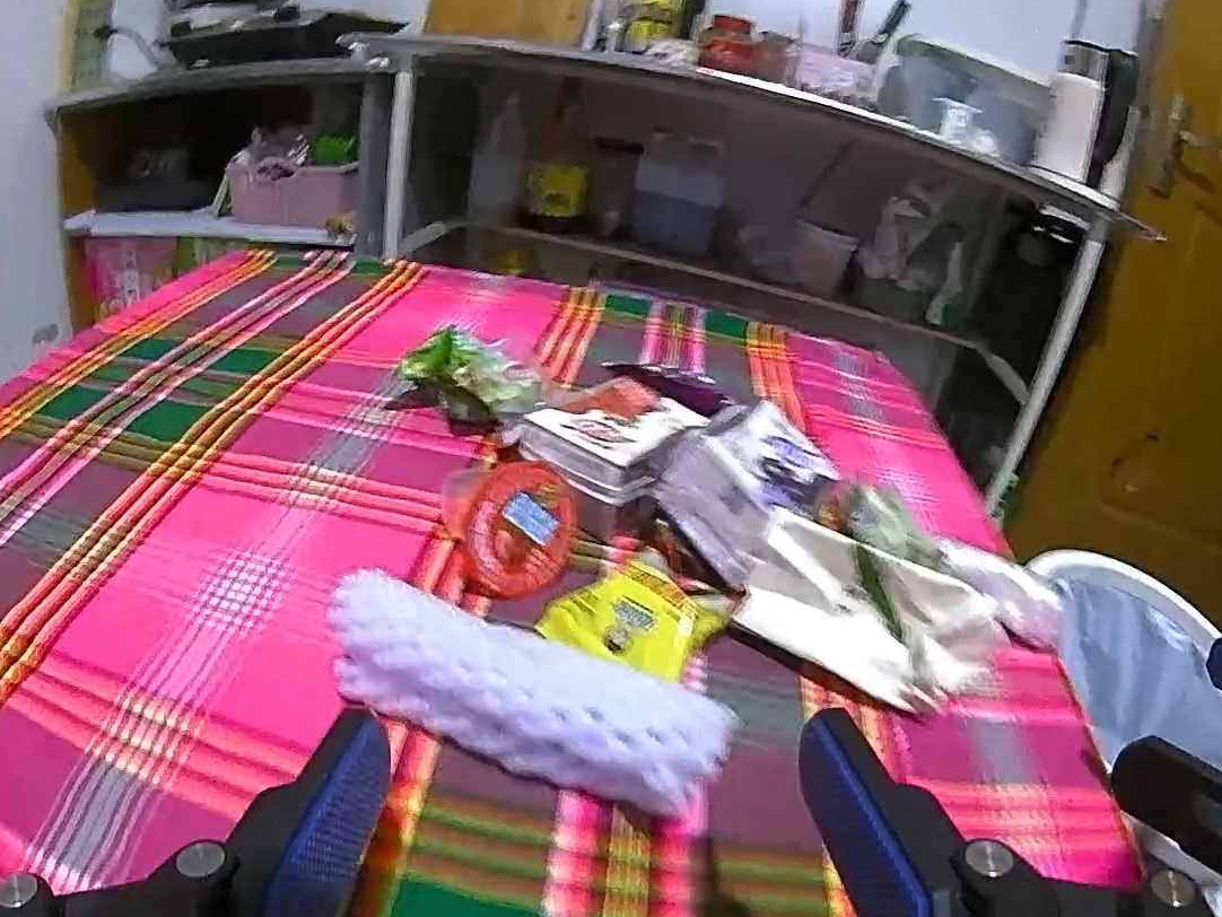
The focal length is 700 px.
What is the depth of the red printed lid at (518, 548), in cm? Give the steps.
Real size: about 4.7 cm
Edges: (518, 462), (518, 596)
Size in the image = 596 - 462 = 134 px
Depth = focal length * real size / size in the image = 700 * 4.7 / 134 = 24.6 cm
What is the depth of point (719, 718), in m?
0.17
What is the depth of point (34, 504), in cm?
23.3
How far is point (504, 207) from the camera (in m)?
1.16
